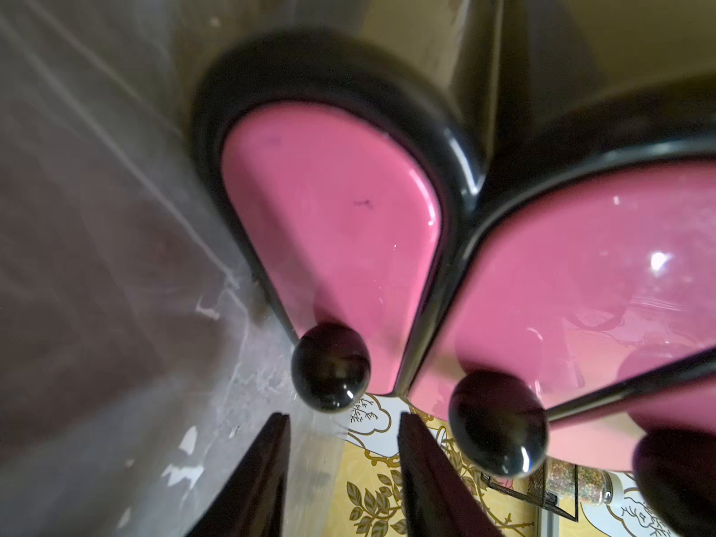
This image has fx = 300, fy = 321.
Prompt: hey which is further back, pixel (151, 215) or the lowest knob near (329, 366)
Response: The lowest knob near (329, 366)

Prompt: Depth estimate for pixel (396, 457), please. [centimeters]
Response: 65.6 centimeters

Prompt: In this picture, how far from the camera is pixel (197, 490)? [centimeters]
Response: 10.0 centimeters

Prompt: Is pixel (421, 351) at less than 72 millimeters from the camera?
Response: Nope

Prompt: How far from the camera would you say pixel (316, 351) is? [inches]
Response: 4.2 inches

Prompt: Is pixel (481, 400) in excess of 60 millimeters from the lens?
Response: Yep

